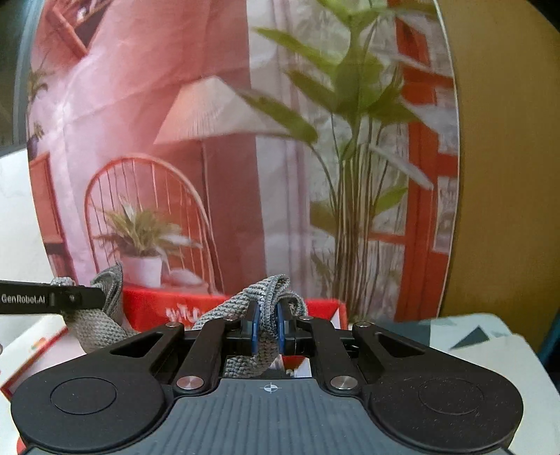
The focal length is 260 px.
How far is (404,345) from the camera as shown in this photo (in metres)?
0.071

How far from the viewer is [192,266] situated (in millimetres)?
601

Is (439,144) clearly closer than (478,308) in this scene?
Yes

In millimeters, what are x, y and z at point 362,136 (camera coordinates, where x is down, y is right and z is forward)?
(-196, 173, 422)

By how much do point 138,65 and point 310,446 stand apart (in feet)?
2.238

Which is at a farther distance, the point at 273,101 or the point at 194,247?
the point at 194,247

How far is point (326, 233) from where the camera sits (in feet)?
1.656

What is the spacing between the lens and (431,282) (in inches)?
18.74

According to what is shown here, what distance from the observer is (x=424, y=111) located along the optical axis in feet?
1.221

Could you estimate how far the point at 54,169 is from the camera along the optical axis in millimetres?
601

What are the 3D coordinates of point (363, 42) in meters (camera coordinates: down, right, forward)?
(-0.375, 0.179, 0.351)

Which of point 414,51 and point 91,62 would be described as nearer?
point 414,51

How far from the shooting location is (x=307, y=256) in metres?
0.530

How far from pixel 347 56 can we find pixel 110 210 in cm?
65.9

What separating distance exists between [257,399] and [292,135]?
1.531 ft

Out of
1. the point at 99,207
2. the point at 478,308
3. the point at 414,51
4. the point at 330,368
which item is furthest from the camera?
the point at 99,207

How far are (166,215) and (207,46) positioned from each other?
0.391m

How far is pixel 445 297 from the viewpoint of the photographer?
0.477m

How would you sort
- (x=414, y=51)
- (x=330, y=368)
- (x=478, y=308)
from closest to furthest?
(x=330, y=368) < (x=414, y=51) < (x=478, y=308)

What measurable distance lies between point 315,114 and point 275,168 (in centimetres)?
12.8

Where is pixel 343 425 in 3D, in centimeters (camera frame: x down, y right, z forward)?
(3.7, 1.6, 4.2)

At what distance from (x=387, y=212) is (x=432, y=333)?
9.45 inches

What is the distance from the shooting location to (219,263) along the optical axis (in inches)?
22.92
